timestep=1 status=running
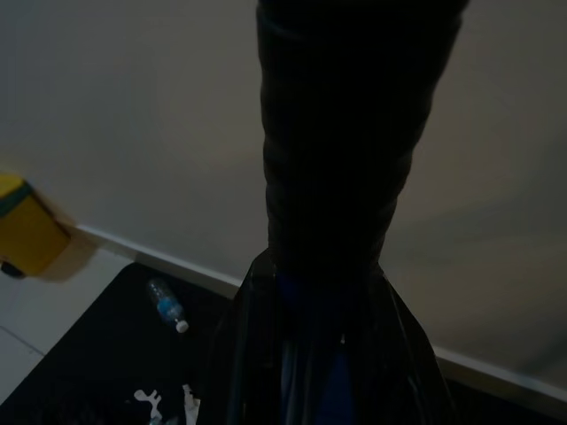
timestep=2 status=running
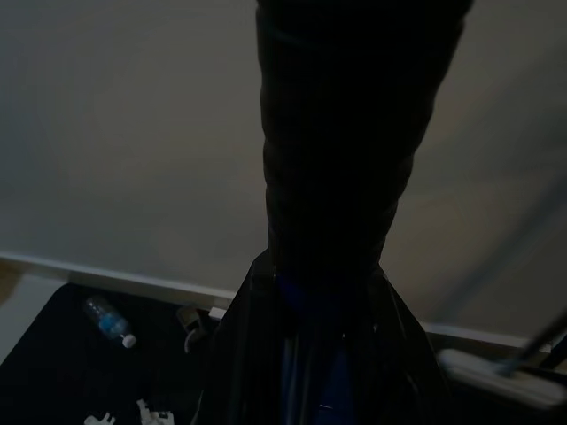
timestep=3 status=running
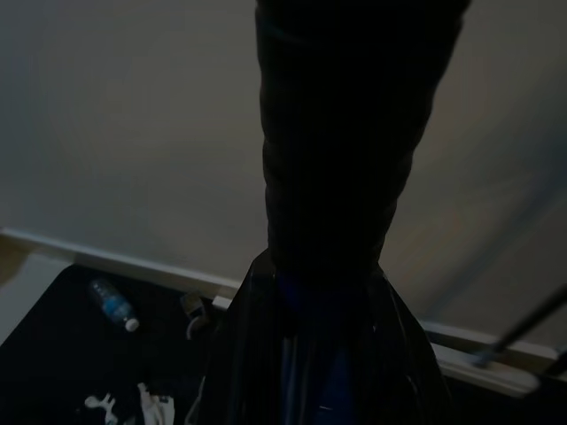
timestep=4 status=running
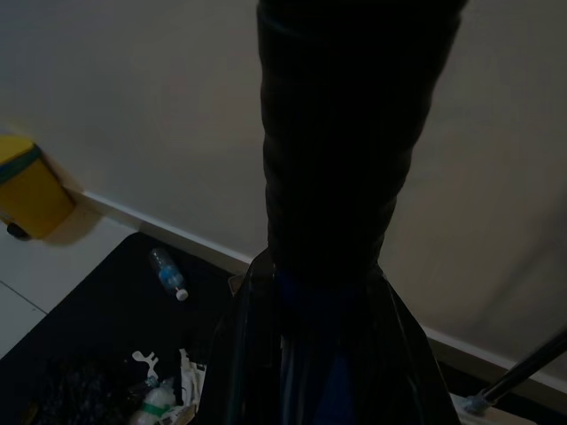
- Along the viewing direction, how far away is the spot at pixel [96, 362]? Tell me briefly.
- Looks like 0.797 m.
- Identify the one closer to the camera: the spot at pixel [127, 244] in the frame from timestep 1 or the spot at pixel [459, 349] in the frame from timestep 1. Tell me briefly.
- the spot at pixel [459, 349] in the frame from timestep 1
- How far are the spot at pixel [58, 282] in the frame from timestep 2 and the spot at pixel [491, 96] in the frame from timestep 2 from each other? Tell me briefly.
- Around 1.202 m.
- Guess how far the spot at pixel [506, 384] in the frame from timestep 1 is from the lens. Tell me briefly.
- About 0.672 m.
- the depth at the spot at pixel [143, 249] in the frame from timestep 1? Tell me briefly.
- Somewhere near 1.060 m.
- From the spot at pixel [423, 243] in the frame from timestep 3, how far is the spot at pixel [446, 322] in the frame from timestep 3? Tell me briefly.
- Somewhere around 0.255 m.
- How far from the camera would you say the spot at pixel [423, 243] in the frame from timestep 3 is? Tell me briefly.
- It's about 0.543 m away.
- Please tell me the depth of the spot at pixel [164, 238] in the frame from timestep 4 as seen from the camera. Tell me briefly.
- That's 1.112 m.
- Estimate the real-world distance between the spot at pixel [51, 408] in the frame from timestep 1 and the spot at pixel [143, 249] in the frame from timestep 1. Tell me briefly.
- Estimated: 0.435 m.
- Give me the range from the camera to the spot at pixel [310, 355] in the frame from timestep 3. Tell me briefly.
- 0.081 m.
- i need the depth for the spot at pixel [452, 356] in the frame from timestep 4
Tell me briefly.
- The camera is 0.737 m from the spot at pixel [452, 356] in the frame from timestep 4.
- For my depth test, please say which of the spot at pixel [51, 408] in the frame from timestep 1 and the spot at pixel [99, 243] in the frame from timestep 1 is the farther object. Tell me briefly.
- The spot at pixel [99, 243] in the frame from timestep 1 is the farther one.
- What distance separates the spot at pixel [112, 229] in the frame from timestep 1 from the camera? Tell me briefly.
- Approximately 1.077 m.
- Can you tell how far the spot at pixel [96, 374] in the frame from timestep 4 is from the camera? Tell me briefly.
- I'd say 0.756 m.
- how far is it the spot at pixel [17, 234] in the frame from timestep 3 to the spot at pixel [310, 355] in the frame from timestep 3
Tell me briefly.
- Approximately 1.264 m.
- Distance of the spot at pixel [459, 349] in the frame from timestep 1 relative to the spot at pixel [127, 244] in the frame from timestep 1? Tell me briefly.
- 0.924 m
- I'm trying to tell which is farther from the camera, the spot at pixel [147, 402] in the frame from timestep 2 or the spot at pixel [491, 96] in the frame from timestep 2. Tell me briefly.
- the spot at pixel [147, 402] in the frame from timestep 2
